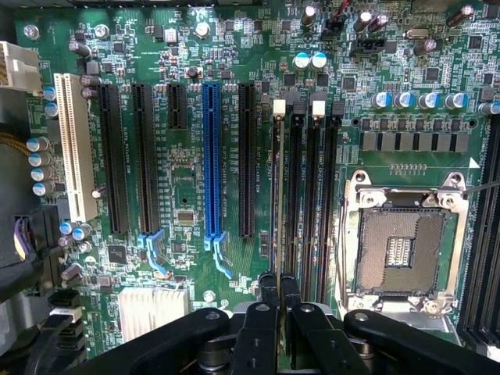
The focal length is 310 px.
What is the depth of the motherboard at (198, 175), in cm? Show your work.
True size: about 27.9 cm
Opposite edges: (34, 182), (489, 164)
Size in the image = sqrt((489 - 34)^2 + (182 - 164)^2) = 455 px
Depth = focal length * true size / size in the image = 310 * 27.9 / 455 = 19.0 cm
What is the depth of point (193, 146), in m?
0.186
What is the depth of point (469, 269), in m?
0.192
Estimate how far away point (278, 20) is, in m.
0.169
